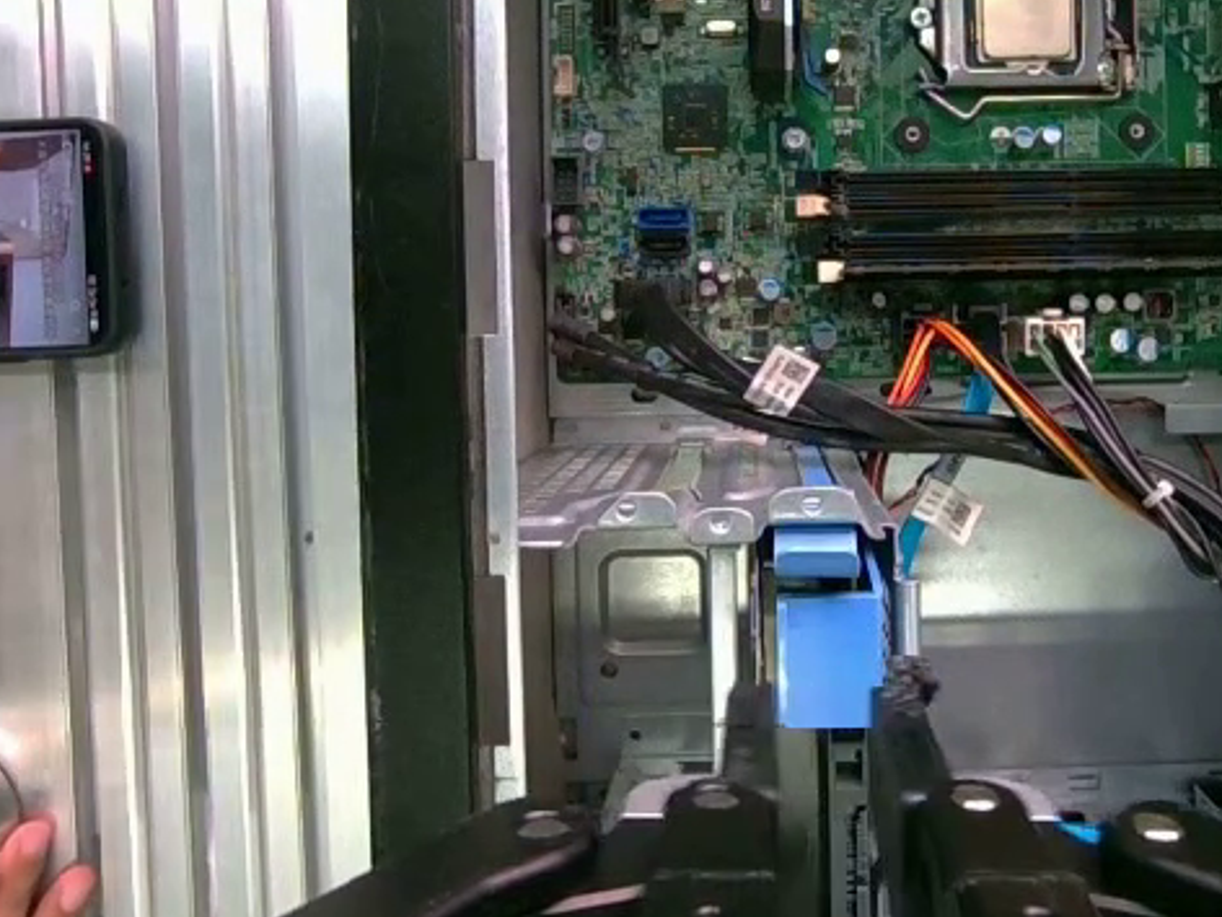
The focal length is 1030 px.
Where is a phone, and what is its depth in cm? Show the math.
Pixel: (29, 190)
Opposite edges: (26, 123), (34, 356)
Span in the image = √((34 − 26)² + (356 − 123)²) = 233 px
Physical span ≈ 7.8 cm
Depth = focal length × physical span / span in the image = 1030 × 7.8 / 233 = 34.5 cm
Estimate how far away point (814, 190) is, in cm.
32.8
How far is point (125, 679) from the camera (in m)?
0.36
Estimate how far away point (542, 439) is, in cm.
33.4
